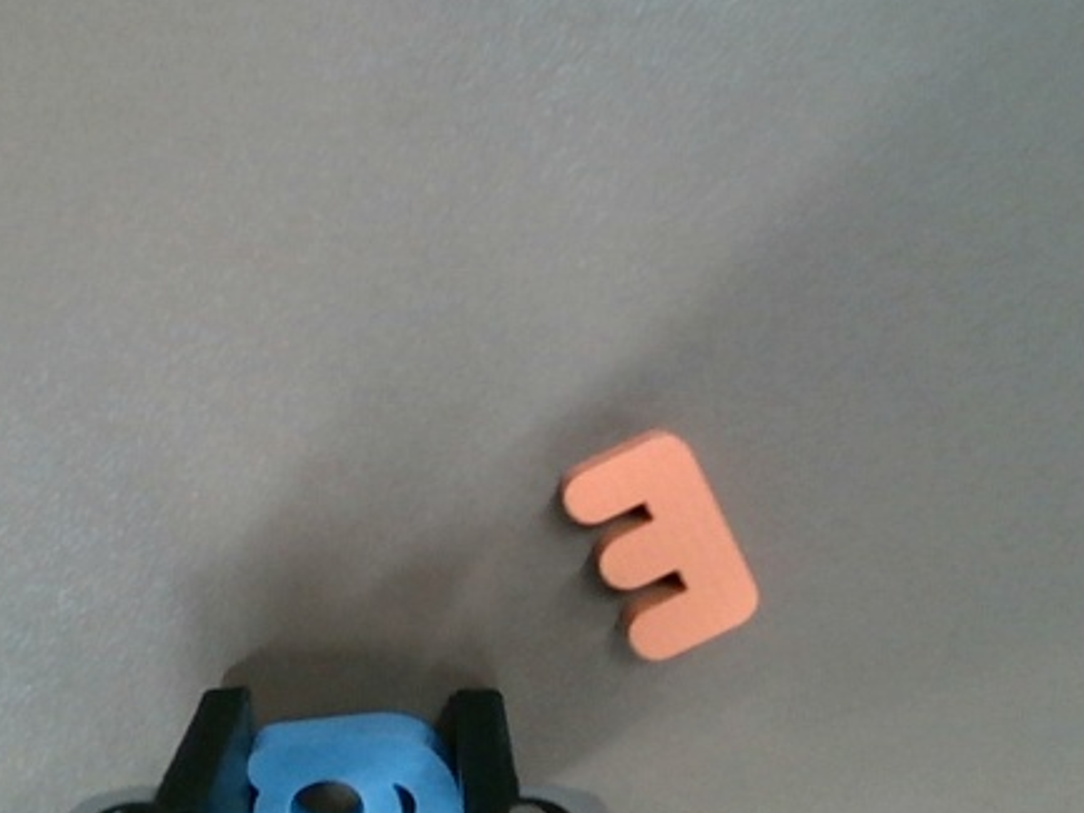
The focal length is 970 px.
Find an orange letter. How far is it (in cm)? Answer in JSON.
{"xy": [663, 543], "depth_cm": 14.6}
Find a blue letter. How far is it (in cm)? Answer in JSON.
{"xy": [342, 796], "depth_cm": 15.9}
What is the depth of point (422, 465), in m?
0.155
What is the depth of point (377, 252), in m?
0.152
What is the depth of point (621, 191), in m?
0.150
